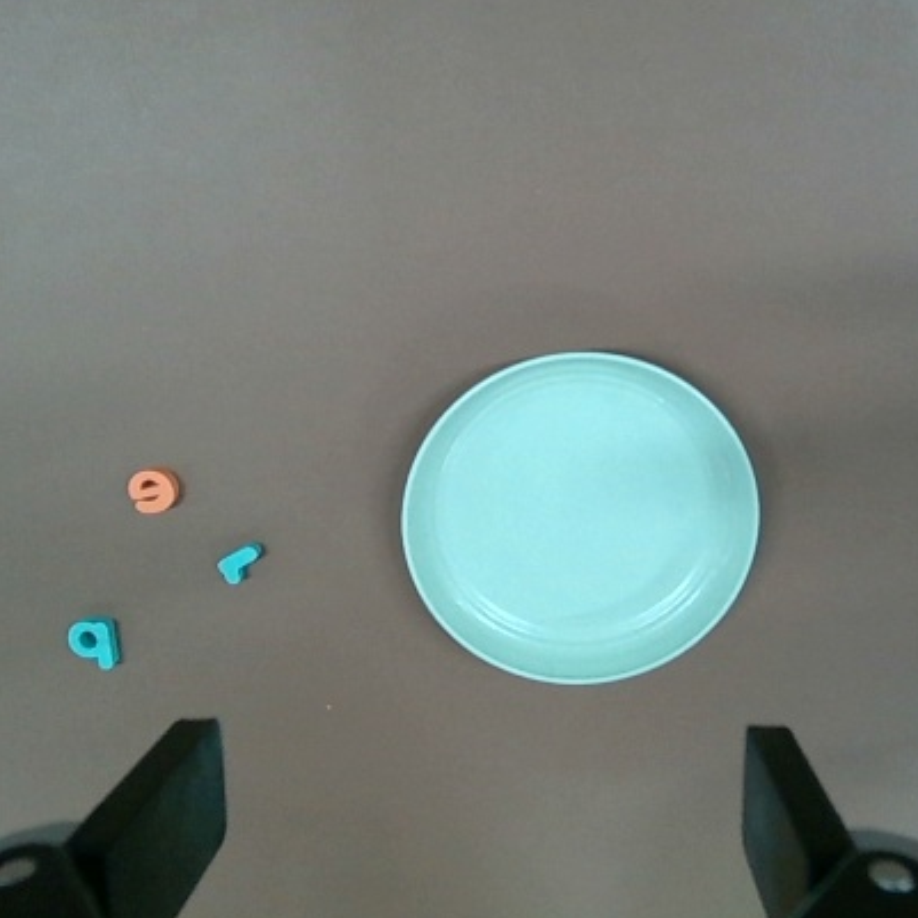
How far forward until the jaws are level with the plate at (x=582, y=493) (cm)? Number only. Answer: 34.5
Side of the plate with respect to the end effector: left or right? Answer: right
